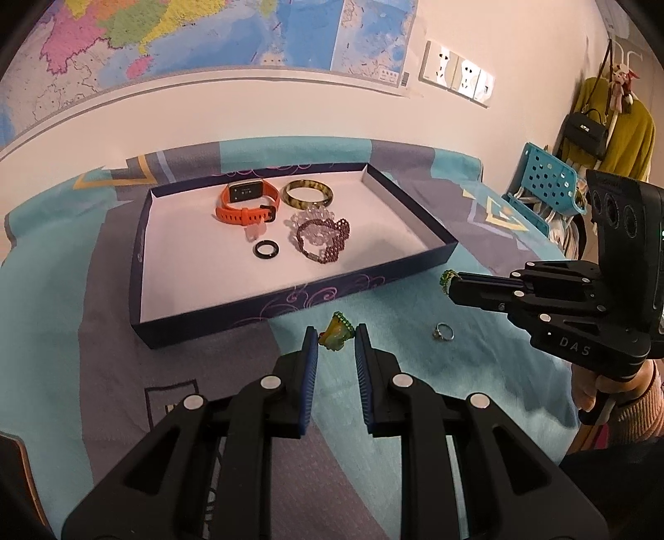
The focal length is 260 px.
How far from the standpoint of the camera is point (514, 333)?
0.686ft

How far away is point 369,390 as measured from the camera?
0.077 meters

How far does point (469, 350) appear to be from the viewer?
0.190 meters

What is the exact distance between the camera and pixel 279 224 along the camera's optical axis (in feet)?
0.850

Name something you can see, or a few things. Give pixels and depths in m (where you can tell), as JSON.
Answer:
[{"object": "yellow-green ornament", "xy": [334, 339], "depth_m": 0.121}, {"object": "blue chair", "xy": [548, 187]}, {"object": "orange watch", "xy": [245, 203]}, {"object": "dark blue tray", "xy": [290, 298], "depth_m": 0.175}, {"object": "amber bangle", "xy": [307, 194]}, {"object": "silver ring", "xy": [444, 332]}]

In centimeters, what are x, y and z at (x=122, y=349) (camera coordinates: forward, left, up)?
(13.2, 15.5, -6.0)

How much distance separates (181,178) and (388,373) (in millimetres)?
361

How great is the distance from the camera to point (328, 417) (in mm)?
139

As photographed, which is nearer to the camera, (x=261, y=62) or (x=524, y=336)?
(x=524, y=336)

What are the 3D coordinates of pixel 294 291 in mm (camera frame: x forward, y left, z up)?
(171, 27, -16)

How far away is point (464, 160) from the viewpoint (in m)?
0.533

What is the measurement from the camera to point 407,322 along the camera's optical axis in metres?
0.202

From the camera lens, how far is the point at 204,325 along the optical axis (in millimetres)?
152

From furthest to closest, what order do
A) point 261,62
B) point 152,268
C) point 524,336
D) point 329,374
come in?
point 261,62 > point 524,336 > point 152,268 > point 329,374

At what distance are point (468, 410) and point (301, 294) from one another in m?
0.134

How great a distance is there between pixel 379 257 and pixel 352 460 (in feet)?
0.606

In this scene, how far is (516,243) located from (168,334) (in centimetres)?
46.6

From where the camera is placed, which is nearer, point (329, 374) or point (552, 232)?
point (329, 374)
